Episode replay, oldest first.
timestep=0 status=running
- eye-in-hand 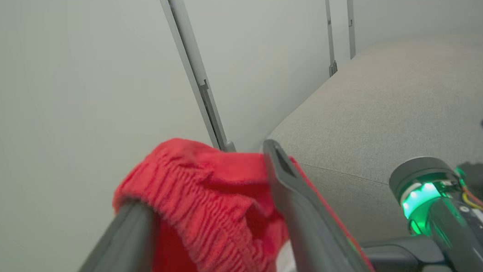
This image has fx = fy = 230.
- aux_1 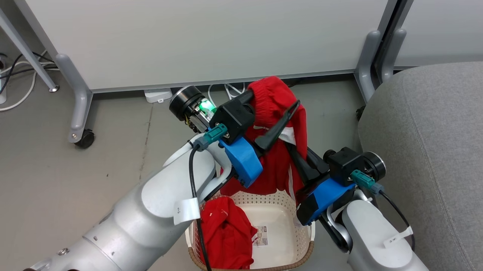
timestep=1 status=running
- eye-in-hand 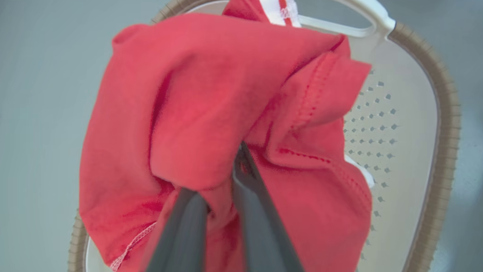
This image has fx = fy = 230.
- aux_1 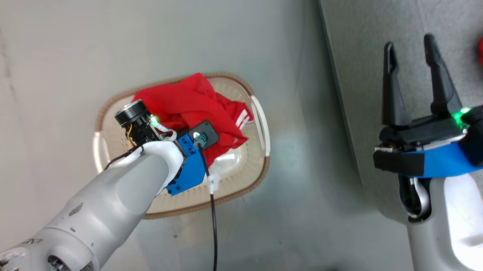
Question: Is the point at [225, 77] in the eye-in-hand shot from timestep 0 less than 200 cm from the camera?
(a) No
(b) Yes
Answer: (b)

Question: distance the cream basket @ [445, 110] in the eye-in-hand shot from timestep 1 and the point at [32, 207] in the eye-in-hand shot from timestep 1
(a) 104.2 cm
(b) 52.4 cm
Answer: (b)

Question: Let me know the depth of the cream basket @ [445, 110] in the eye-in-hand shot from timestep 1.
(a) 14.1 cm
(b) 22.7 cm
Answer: (a)

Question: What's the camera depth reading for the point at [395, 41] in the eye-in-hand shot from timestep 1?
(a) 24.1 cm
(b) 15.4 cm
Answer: (b)

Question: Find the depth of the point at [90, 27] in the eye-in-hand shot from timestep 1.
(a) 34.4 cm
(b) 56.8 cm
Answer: (a)

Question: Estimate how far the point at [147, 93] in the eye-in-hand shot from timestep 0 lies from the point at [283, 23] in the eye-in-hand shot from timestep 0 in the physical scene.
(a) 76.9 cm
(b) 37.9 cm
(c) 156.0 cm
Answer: (a)

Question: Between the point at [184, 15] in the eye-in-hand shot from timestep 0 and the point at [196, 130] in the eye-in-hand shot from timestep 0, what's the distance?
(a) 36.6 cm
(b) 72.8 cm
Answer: (a)

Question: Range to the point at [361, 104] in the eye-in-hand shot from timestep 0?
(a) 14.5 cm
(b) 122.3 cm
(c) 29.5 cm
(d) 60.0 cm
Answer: (d)

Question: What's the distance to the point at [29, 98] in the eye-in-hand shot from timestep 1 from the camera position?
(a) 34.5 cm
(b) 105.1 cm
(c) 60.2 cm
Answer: (a)

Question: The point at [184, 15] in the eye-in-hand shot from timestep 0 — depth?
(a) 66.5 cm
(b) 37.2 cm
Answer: (a)

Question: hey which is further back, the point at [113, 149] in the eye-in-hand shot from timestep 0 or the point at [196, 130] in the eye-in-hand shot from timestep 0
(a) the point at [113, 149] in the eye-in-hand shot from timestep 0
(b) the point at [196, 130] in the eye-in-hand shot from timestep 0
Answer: (b)

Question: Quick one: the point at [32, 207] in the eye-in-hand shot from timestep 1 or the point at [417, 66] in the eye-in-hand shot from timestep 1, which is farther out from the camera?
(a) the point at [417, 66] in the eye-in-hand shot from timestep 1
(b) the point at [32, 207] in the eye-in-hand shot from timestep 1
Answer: (b)

